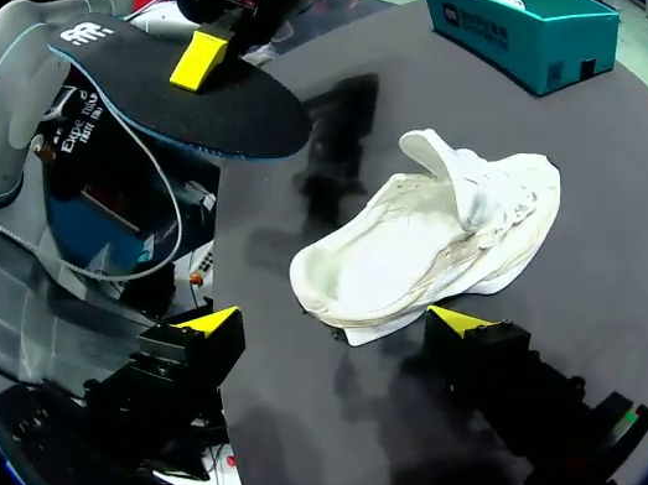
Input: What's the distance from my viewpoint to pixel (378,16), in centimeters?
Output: 61.0
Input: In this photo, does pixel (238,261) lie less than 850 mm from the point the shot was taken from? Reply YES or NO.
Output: YES
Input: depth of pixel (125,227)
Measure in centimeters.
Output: 205.5
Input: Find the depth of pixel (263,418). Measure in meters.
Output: 0.266
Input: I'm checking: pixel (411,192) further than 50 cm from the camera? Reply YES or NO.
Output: NO
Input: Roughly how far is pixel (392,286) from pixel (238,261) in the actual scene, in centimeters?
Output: 26.8
